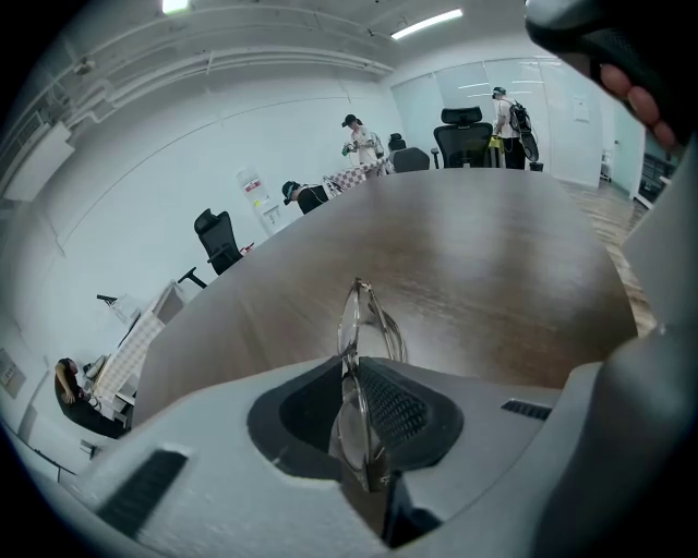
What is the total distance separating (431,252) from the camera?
8.14 inches

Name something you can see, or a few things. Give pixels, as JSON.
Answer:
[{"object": "glasses", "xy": [350, 327]}]

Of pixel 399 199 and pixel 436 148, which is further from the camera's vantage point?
pixel 436 148

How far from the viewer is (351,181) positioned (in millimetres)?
2042

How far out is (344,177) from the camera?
2.073 metres

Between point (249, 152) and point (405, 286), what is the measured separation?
8.382 ft

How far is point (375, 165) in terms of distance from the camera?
6.341 ft

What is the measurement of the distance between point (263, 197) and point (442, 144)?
202.0 cm

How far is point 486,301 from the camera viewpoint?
0.127 metres

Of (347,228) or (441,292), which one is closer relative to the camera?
(441,292)

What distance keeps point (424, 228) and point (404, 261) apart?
91 millimetres

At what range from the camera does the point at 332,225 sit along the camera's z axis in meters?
0.417

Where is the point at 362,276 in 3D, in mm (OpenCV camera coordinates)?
(19, 0, 219)

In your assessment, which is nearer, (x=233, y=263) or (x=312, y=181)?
(x=233, y=263)

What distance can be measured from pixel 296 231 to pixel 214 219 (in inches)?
54.95

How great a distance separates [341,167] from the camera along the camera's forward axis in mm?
2598

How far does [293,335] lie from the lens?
0.182 meters

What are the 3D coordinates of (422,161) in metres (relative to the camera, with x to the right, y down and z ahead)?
(0.850, -1.319, 1.581)
